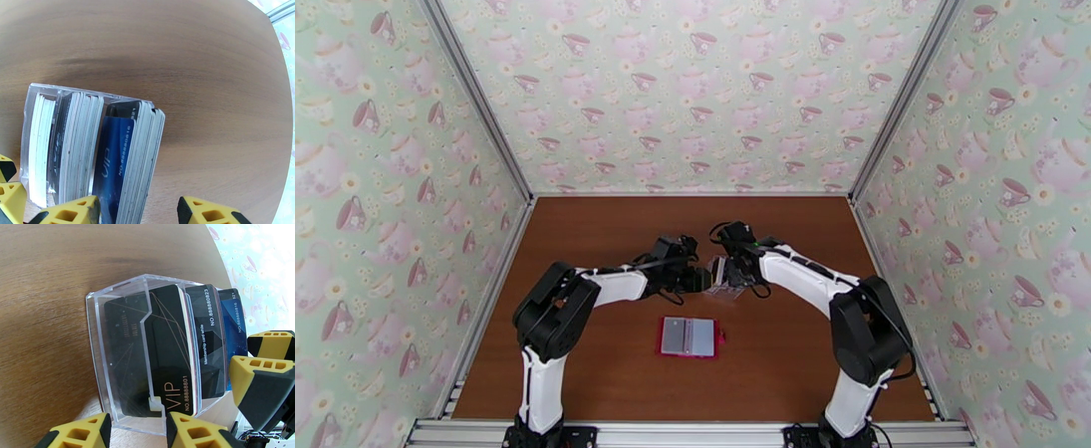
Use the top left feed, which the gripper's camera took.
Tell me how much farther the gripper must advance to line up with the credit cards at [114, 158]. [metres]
0.014 metres
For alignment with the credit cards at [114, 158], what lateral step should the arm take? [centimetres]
left by 2.1 centimetres
